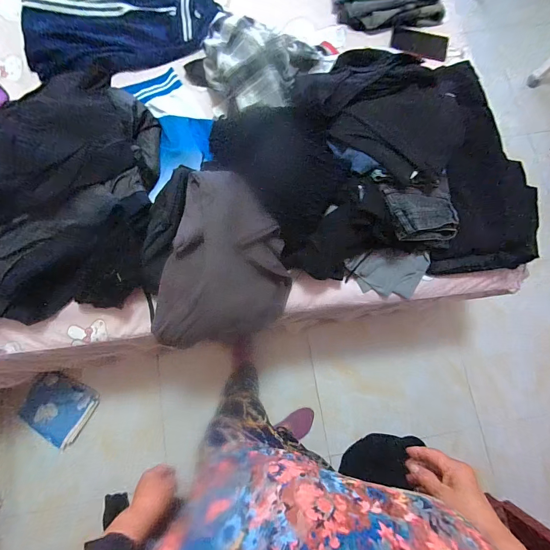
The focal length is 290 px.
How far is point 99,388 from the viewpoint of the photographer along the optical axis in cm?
112.2

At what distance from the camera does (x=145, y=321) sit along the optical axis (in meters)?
0.72

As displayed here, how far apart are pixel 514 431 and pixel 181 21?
1891 mm

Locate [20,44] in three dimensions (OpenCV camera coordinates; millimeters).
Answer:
(-705, -637, 814)

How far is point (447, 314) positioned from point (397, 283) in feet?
1.87

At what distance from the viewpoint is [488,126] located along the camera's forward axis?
72.4 cm

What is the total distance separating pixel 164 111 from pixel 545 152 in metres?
1.84

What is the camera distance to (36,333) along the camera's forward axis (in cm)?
71.4

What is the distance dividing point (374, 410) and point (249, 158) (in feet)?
3.37

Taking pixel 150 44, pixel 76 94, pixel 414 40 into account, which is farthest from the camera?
pixel 414 40

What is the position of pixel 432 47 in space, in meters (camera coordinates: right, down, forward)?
(0.479, -0.694, 0.898)

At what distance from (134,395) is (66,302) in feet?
1.96

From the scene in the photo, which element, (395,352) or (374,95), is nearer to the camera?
(374,95)

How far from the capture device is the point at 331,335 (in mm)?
1170

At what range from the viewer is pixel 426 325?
114.5 centimetres

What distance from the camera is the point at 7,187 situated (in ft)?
1.96

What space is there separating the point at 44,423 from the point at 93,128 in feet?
3.46

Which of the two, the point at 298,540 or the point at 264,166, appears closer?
the point at 298,540

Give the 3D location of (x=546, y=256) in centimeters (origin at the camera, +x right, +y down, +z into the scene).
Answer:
(130.9, -8.8, 141.9)

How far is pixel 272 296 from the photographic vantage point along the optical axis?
73.3 cm

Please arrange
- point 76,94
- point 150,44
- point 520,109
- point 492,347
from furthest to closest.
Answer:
point 520,109, point 492,347, point 150,44, point 76,94

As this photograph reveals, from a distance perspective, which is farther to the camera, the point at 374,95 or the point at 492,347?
the point at 492,347

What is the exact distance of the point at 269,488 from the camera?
22.9cm
